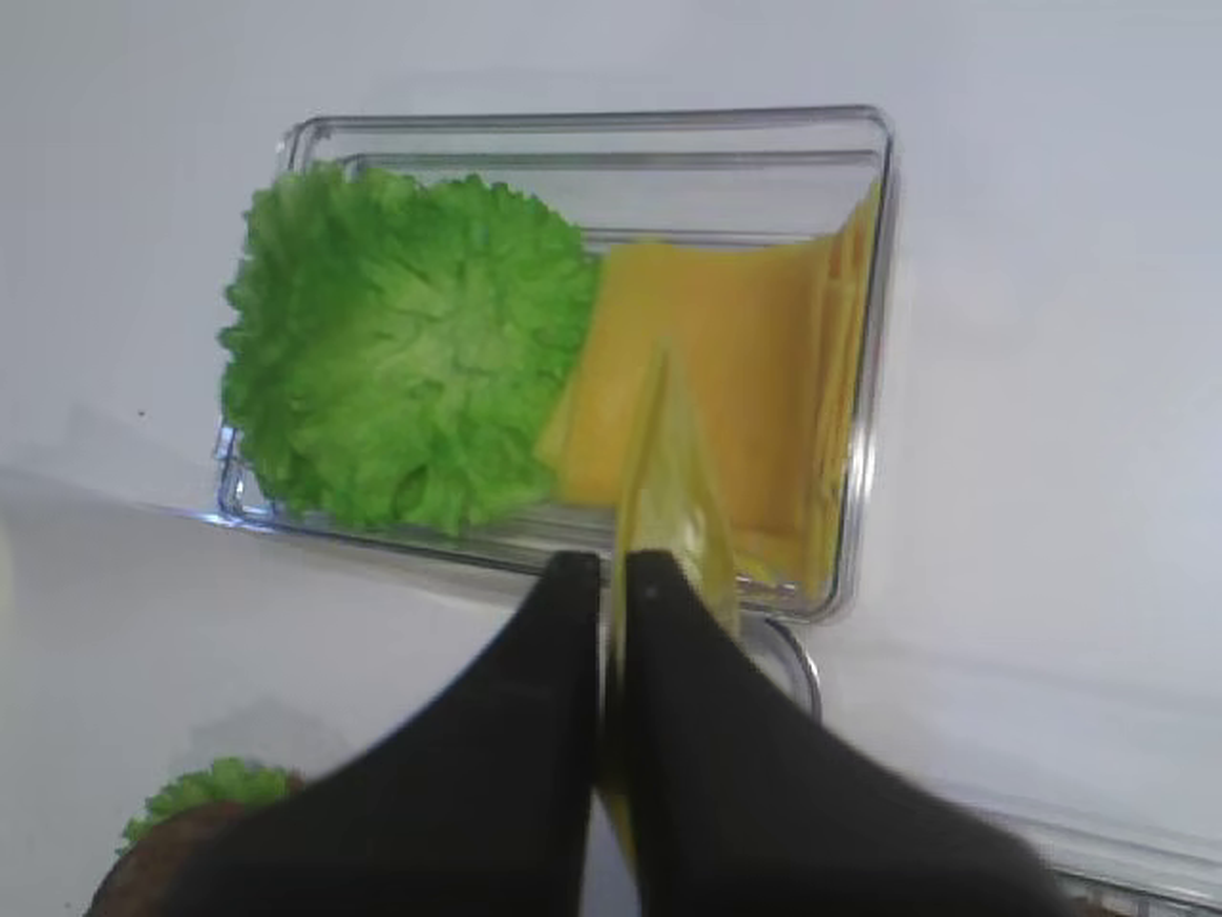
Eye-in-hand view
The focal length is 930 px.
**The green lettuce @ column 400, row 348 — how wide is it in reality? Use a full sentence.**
The width of the green lettuce @ column 400, row 348 is 0.100 m.

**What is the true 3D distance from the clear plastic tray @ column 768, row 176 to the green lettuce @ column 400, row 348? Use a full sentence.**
From the clear plastic tray @ column 768, row 176 to the green lettuce @ column 400, row 348 it is 0.138 m.

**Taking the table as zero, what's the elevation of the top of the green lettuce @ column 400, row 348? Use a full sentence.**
Measured up from the table, the highest point of the green lettuce @ column 400, row 348 is at 0.083 m.

